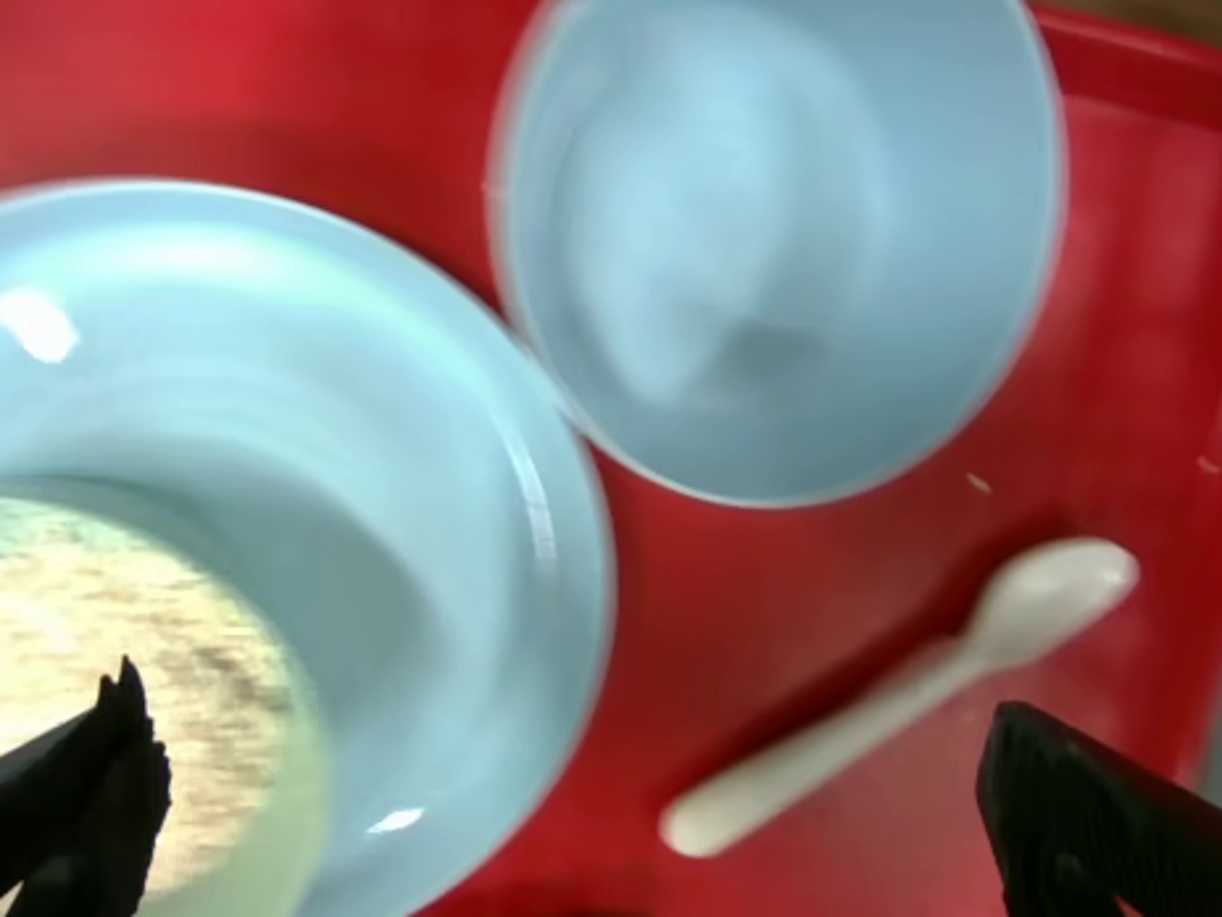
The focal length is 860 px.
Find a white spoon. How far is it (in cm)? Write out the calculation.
Position in the image: (917, 694)
Endpoints: (678, 853), (1116, 546)
Span in the image = √((1116 - 678)² + (853 - 546)²) = 535 px
Real span ≈ 15.7 cm
Distance from the camera = focal length · real span / span in the image = 860 · 15.7 / 535 = 25.2 cm
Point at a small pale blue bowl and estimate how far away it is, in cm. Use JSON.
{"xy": [786, 220], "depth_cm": 21.5}
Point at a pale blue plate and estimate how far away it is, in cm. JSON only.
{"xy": [256, 388], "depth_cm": 19.5}
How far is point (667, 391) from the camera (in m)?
0.218
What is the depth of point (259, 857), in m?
0.191
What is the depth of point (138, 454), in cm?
19.3
